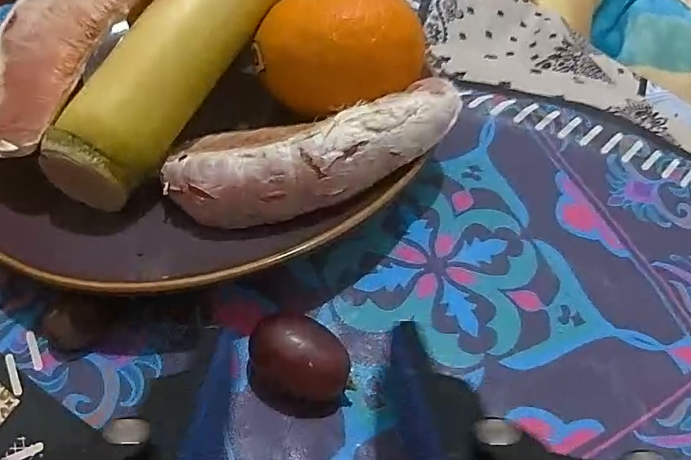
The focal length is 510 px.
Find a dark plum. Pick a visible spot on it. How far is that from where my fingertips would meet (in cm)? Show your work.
Where the fingertips would meet: at (310, 355), depth ≈ 12.9 cm
Dark plum: at (298, 357), depth ≈ 11.6 cm
Forward = object depth − fingertip depth = 11.6 − 12.9 = -1.3 cm
Right of the fingertips ≈ -0.3 cm
Down from the fingertips ≈ -0.3 cm
Straight-line distance = √(forward² + right² + down²) = √((-1.3)² + (-0.3)² + (-0.3)²) = 1.4 cm
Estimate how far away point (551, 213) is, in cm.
16.5
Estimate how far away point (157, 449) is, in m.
0.075
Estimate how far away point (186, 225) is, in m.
0.154
